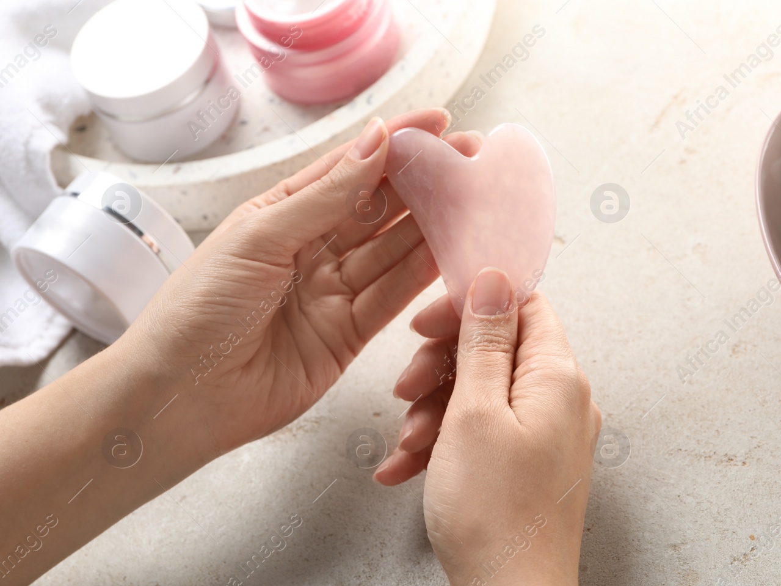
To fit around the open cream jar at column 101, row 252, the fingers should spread 66 mm.
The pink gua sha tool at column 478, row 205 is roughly 59 mm across.
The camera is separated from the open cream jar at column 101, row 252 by 431 mm.
